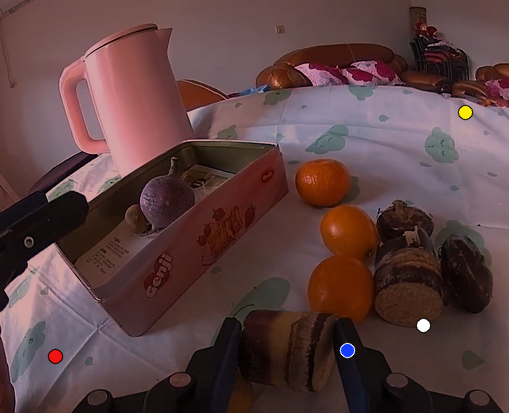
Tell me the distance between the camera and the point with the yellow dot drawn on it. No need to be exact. 29 centimetres
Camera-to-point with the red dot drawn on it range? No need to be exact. 16 centimetres
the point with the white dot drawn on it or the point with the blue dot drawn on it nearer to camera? the point with the blue dot drawn on it
